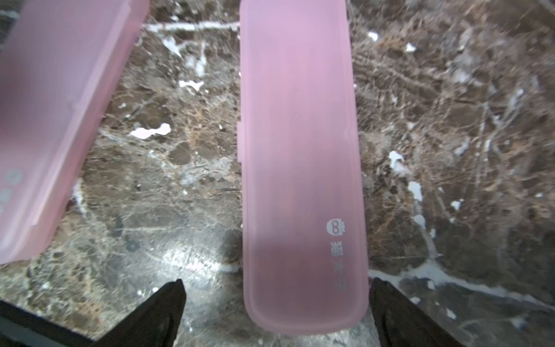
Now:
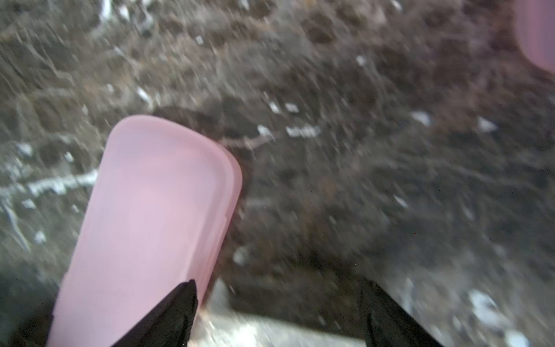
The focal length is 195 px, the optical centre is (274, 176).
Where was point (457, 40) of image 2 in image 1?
out of view
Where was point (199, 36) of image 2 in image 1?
out of view
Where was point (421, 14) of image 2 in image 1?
out of view
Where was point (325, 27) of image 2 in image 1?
out of view
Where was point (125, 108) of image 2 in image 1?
out of view
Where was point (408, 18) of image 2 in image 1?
out of view
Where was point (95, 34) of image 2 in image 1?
out of view
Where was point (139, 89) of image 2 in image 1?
out of view
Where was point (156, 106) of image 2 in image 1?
out of view
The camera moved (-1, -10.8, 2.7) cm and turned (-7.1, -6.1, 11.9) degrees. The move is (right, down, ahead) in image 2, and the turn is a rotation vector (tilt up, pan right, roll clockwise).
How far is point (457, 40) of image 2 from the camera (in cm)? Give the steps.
Match in image 1: out of view, so can't triangulate
Depth ≈ 9.4 cm
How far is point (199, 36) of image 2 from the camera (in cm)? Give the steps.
Match in image 1: out of view, so can't triangulate
Depth ≈ 11.5 cm
